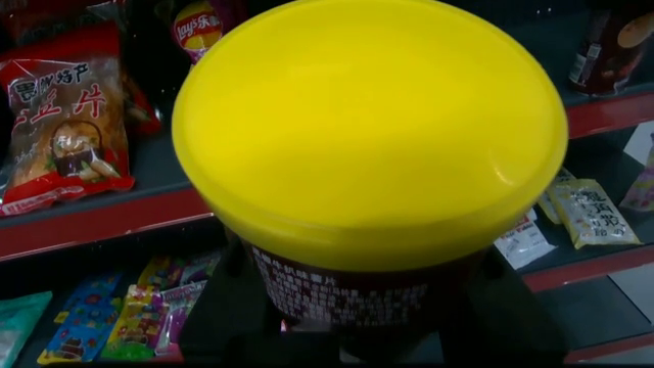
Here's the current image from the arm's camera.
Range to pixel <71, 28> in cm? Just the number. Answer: 49.3
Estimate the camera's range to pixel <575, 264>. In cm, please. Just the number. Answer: 69.3
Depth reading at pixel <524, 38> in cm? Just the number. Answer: 56.5
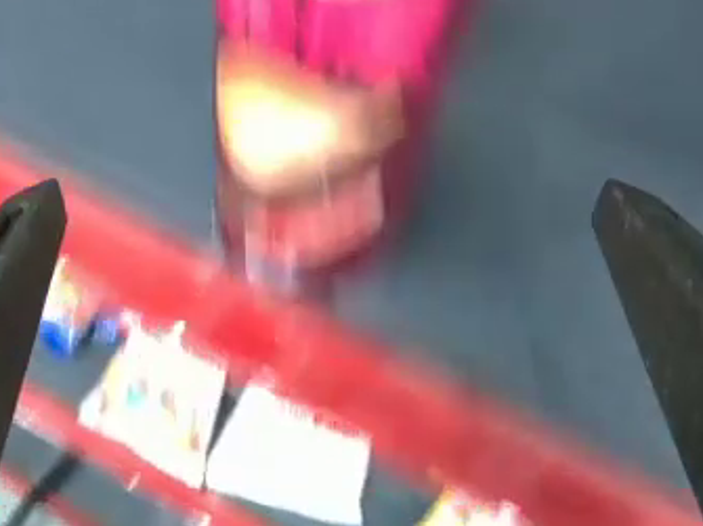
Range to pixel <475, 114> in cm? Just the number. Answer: 28.9
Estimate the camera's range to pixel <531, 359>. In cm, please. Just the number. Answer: 23.2
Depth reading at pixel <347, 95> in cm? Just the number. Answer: 13.9
